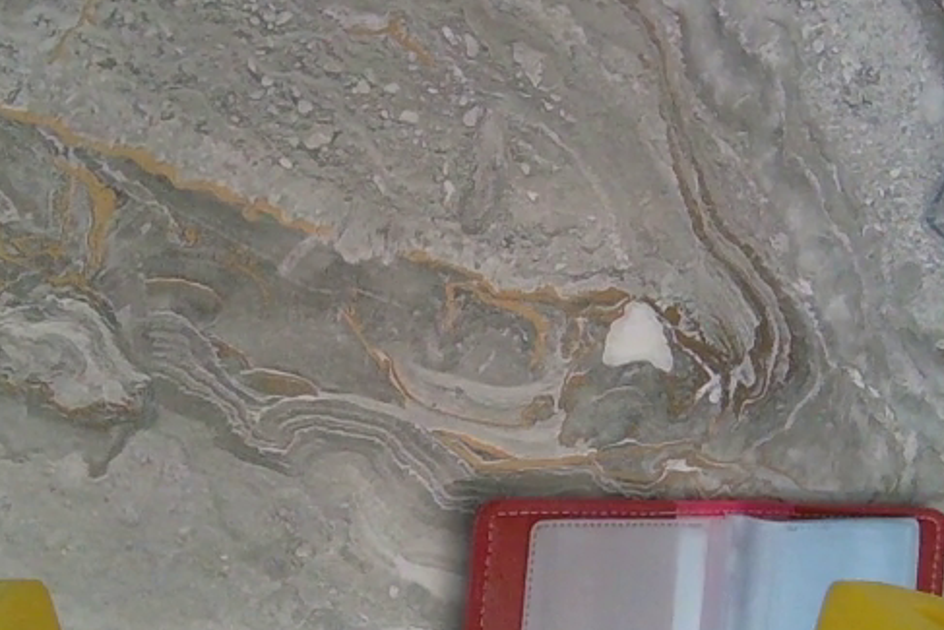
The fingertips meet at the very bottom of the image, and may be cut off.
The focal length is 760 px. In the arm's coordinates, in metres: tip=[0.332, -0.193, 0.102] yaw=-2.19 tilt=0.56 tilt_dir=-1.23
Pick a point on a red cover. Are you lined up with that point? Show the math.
Red cover: pixel (506, 520)
Going straight down, the gripper lands at: (307, 493)
Gap right in the picture ≈ 0.045 m
Gap up in the picture ≈ -0.008 m
Picture right, in the arm's axes = (cos(yaw), sin(yaw)) = (cos(-2.19), sin(-2.19)) = (-0.580, -0.814)
Picture up, in the arm's axes = (-sin(yaw), cos(yaw)) = (0.814, -0.580)
Move = gap right × picture right + gap up × picture up = 0.045 × (-0.580, -0.814) + (-0.008) × (0.814, -0.580) = (-0.033, -0.032) m
Target = tip + move = (0.332, -0.193) + (-0.033, -0.032) = (0.299, -0.225) m
Length of the move = √((-0.033)² + (-0.032)²) = 0.046 m
Lined up (within 0.02 m)? 0.046 ≥ 0.02, so no
